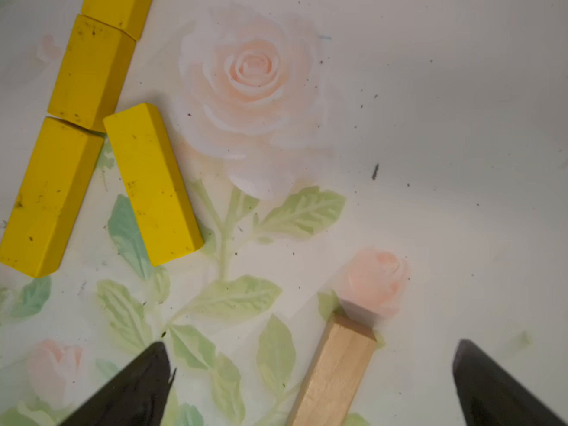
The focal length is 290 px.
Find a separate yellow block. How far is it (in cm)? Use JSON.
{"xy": [68, 148], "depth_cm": 17.9}
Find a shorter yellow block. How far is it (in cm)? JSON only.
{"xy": [99, 49], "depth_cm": 17.9}
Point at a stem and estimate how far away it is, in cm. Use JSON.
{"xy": [287, 395], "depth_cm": 19.9}
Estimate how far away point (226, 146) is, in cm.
19.4
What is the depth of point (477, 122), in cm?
19.0
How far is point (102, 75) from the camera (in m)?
0.18
